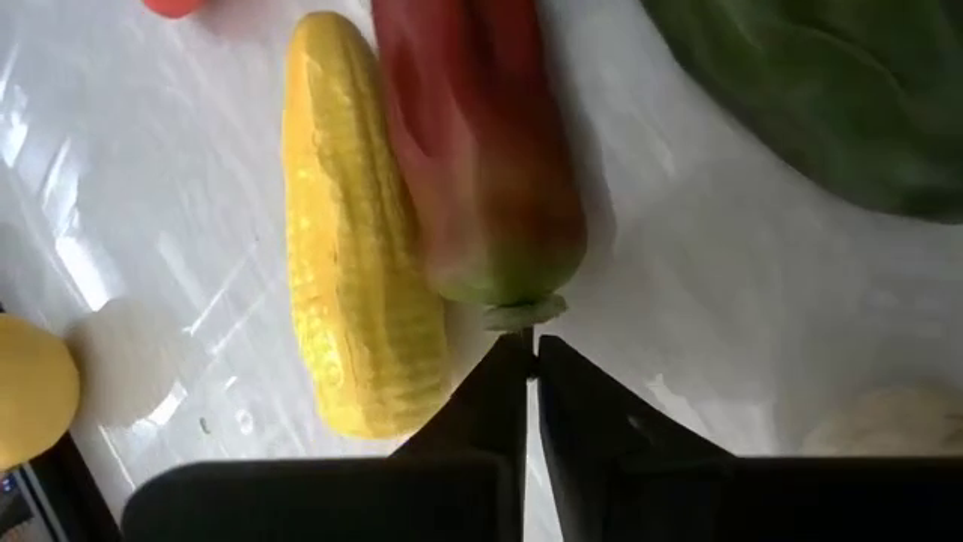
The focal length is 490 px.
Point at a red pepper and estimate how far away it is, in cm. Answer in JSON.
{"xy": [476, 130], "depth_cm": 10.7}
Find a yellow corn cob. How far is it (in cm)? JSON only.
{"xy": [366, 307], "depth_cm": 12.2}
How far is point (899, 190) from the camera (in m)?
0.09
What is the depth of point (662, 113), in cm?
12.2
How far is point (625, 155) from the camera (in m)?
0.13
